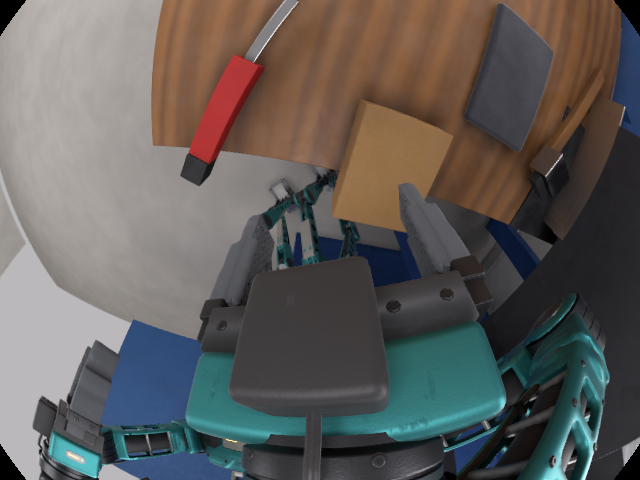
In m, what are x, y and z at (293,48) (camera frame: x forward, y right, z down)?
(0.212, -0.033, -0.237)

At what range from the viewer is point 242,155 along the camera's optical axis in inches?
45.54

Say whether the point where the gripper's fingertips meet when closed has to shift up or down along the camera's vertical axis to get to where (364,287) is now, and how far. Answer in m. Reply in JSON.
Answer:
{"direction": "down", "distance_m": 0.028}

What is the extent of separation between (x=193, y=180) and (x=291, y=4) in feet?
0.87

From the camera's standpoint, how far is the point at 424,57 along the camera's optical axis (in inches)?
8.25

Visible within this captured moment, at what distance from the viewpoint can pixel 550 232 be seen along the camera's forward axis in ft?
1.25

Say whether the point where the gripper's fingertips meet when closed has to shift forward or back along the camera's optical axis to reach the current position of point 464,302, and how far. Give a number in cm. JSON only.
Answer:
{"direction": "back", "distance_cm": 9.9}

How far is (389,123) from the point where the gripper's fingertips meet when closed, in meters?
0.16

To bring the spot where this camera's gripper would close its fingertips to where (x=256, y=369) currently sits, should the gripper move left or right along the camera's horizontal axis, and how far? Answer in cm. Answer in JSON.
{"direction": "left", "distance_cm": 2.1}

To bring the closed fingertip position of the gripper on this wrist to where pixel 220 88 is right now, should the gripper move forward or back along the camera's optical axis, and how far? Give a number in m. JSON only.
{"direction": "forward", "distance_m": 0.055}

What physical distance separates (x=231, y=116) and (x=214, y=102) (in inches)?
1.16

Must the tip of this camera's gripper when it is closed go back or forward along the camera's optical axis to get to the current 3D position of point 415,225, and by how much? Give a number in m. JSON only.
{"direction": "back", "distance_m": 0.048}

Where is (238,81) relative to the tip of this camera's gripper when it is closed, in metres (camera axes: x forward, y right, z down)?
(0.052, -0.103, -0.167)

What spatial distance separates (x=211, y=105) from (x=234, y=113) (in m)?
0.03

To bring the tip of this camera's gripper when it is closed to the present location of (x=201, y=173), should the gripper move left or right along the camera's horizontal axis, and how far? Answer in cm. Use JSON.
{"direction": "left", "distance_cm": 17.3}

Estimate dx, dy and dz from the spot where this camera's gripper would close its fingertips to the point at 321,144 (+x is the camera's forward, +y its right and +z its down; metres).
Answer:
(0.141, -0.006, -0.115)

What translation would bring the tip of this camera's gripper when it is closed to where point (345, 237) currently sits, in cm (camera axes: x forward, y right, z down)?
(69.8, 8.8, 0.8)

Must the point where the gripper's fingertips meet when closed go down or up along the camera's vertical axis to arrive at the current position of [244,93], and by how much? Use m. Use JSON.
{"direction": "up", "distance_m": 0.159}

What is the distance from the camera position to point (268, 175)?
48.80 inches

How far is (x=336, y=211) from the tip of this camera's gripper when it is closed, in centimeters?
15.5
